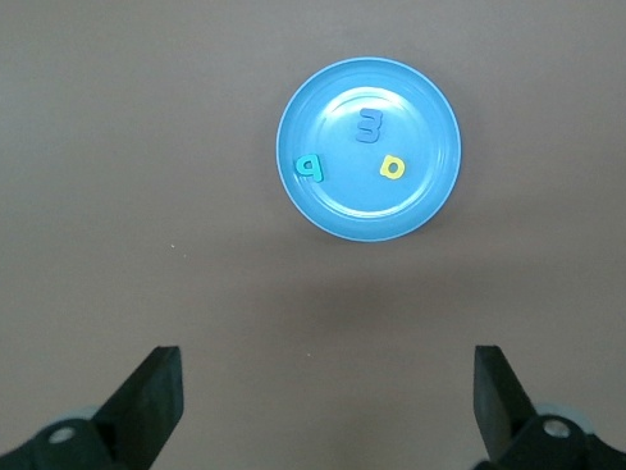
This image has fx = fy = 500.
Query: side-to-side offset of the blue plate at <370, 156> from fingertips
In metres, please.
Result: 0.020 m right.
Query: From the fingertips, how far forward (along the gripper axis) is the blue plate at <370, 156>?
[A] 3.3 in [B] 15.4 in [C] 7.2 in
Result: B
